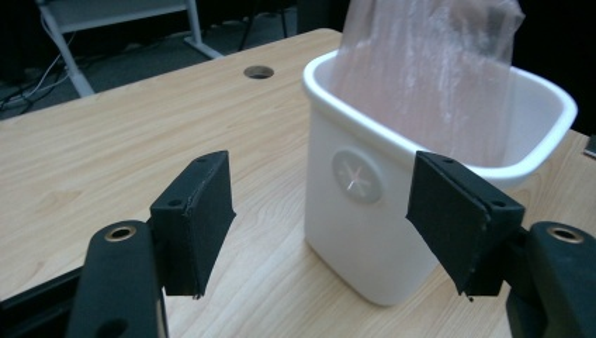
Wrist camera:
[request] What depth does the camera see the spot at (x=173, y=113) at? [inches]
[reply] 15.9in
[request] From this vantage point, how far off is the spot at (x=179, y=210)? [inches]
[reply] 2.7in
[request] Depth check: which is nearer the camera, the spot at (x=186, y=278) or the spot at (x=89, y=206)?
[reply] the spot at (x=186, y=278)
[request] Determine whether the spot at (x=4, y=165) or the spot at (x=352, y=75) is closer to the camera.
[reply] the spot at (x=352, y=75)
